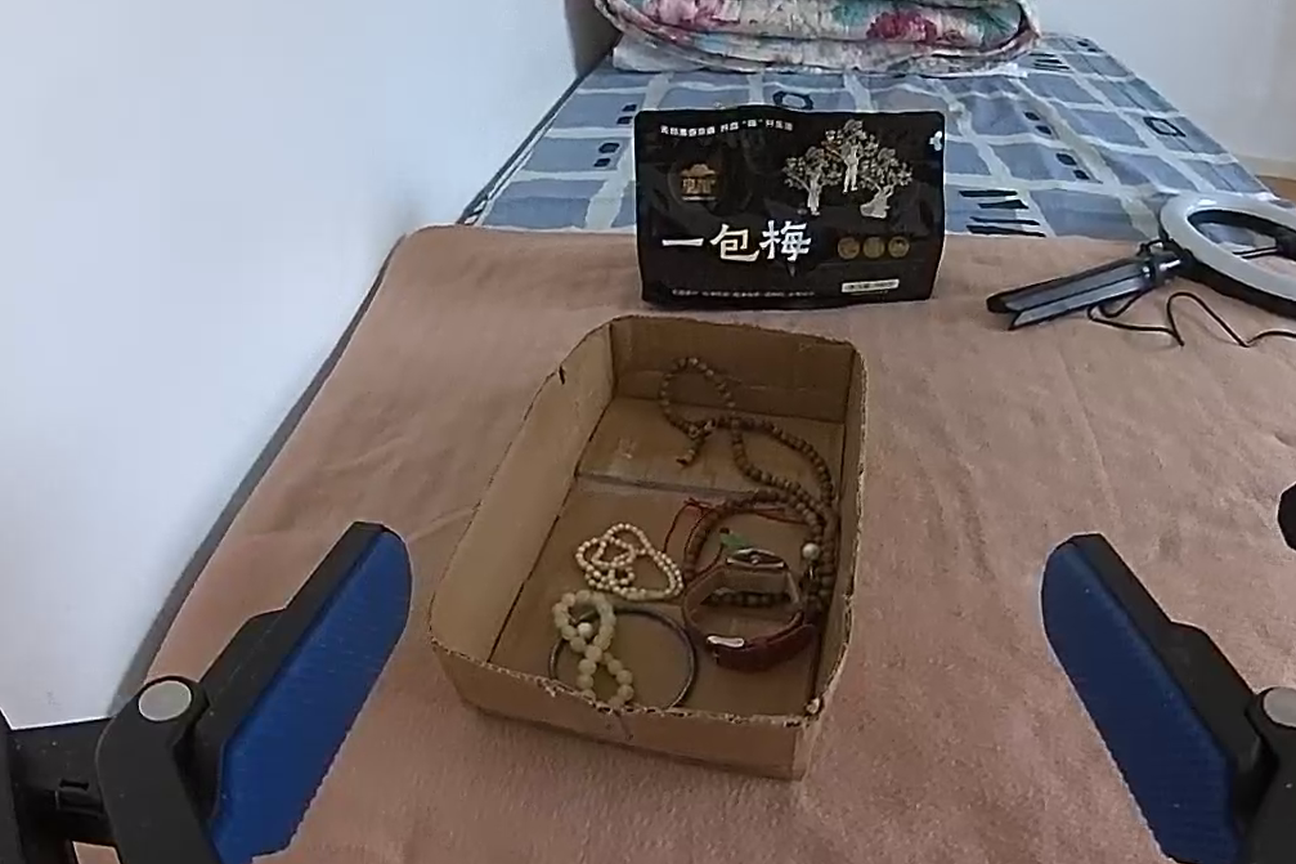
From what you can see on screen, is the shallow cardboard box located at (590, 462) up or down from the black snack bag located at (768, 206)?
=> down
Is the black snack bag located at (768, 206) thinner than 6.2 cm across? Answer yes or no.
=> no
